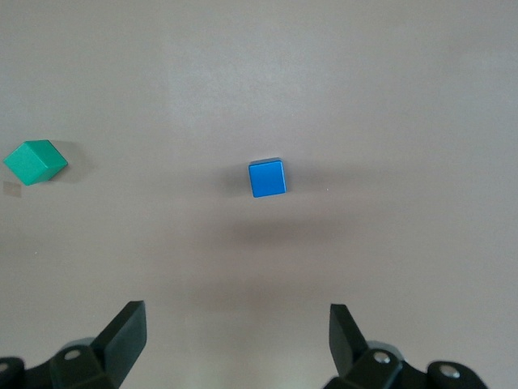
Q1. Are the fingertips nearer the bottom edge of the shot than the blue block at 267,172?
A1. Yes.

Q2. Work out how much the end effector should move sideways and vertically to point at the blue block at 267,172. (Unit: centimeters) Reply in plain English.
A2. 2.3cm to the right and 5.9cm up, roughly.

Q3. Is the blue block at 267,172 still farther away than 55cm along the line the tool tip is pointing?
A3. No.

